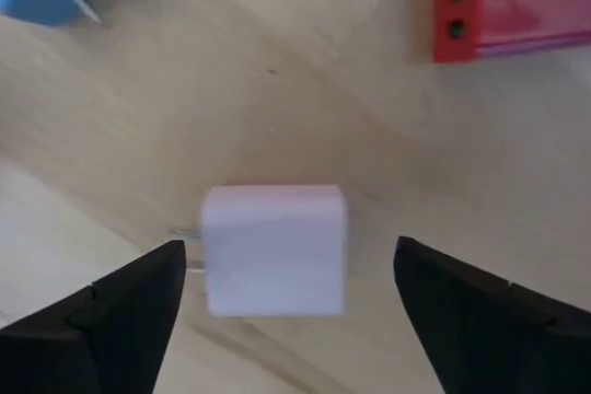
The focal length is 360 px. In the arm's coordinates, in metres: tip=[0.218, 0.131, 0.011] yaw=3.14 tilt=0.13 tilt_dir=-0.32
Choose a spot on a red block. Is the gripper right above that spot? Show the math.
Red block: pixel (519, 27)
Where the gripper would land: (294, 255)
Gap right in the picture ≈ 0.054 m
Gap up in the picture ≈ 0.064 m
Picture right, in the arm's axes = (cos(yaw), sin(yaw)) = (cos(3.14), sin(3.14)) = (-1.000, 0.002)
Picture up, in the arm's axes = (-sin(yaw), cos(yaw)) = (-0.002, -1.000)
Move = gap right * picture right + gap up * picture up = 0.054 * (-1.000, 0.002) + 0.064 * (-0.002, -1.000) = (-0.054, -0.064) m
Target = tip + move = (0.218, 0.131) + (-0.054, -0.064) = (0.164, 0.067) m
Distance to move = sqrt((-0.054)^2 + (-0.064)^2) = 0.084 m
Lined up (within 0.02 m)? 0.084 >= 0.02, so no
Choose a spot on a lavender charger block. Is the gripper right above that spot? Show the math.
Lavender charger block: pixel (273, 251)
Where the gripper would land: (294, 255)
Gap right in the picture ≈ -0.006 m
Gap up in the picture ≈ 0.003 m
Picture right, in the arm's axes = (cos(yaw), sin(yaw)) = (cos(3.14), sin(3.14)) = (-1.000, 0.002)
Picture up, in the arm's axes = (-sin(yaw), cos(yaw)) = (-0.002, -1.000)
Move = gap right * picture right + gap up * picture up = -0.006 * (-1.000, 0.002) + 0.003 * (-0.002, -1.000) = (0.006, -0.003) m
Target = tip + move = (0.218, 0.131) + (0.006, -0.003) = (0.224, 0.128) m
Distance to move = sqrt(0.006^2 + (-0.003)^2) = 0.007 m
Lined up (within 0.02 m)? 0.007 < 0.02, so yes
